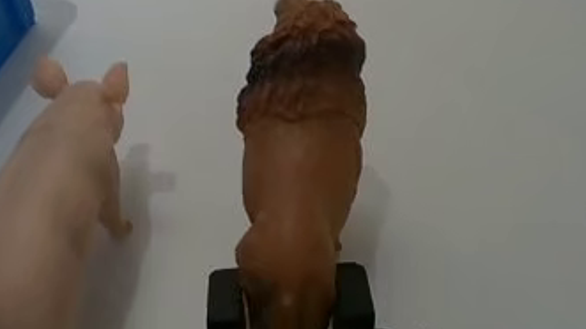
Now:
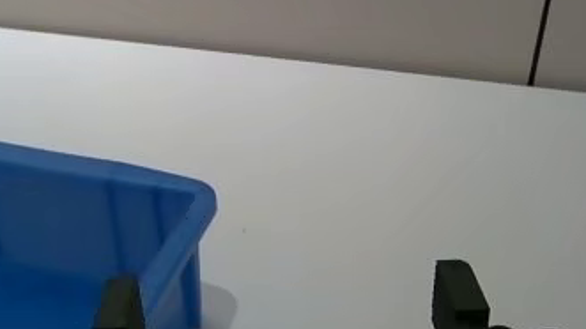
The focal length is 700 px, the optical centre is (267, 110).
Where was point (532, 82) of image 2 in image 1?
out of view
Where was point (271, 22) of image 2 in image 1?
out of view
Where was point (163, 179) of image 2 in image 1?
out of view
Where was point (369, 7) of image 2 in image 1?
out of view
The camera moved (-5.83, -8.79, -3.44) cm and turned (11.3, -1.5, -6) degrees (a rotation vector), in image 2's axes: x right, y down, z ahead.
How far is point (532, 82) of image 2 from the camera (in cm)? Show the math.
Same point in image 1: out of view, so can't triangulate
Depth ≈ 54.7 cm
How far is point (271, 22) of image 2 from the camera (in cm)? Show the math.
Same point in image 1: out of view, so can't triangulate
Depth ≈ 57.2 cm
